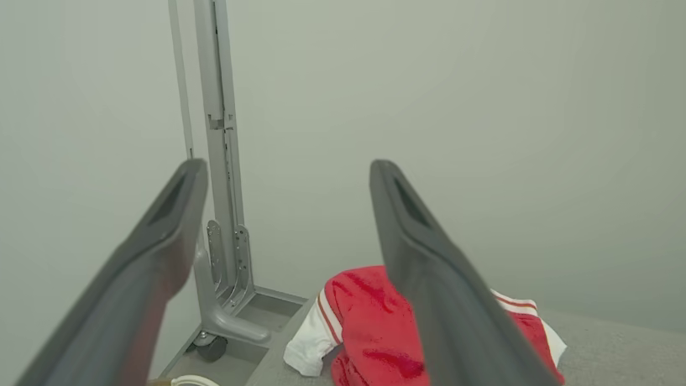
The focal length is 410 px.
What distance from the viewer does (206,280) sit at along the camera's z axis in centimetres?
84.4

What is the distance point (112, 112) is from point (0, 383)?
367 mm

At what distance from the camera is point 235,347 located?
2.862ft

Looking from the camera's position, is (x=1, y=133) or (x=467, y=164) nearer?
(x=1, y=133)

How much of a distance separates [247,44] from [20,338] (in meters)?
0.611

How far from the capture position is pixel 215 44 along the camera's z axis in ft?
2.558

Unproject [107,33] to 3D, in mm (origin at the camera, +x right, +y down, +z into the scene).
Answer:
(-336, -228, 523)

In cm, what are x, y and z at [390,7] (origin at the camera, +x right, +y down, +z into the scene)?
(8.0, -31.2, 68.6)

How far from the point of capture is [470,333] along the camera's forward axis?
0.230 ft

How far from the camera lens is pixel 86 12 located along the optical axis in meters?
0.483

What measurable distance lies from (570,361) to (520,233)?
37.0 cm

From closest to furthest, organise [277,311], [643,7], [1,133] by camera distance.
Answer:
[1,133]
[643,7]
[277,311]

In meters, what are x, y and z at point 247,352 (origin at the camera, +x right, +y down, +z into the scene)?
(-0.199, 0.331, 0.861)

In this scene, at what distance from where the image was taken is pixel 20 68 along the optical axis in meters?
0.403

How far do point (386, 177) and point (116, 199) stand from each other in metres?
0.595

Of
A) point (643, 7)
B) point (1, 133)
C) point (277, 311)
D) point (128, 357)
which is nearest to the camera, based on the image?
point (128, 357)

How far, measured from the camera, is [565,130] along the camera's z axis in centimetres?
68.8

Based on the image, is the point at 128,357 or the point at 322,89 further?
the point at 322,89

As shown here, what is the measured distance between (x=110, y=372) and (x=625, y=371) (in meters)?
0.468

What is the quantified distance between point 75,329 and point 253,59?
793mm

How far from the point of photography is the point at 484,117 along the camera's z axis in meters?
0.713

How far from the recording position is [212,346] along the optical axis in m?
0.860
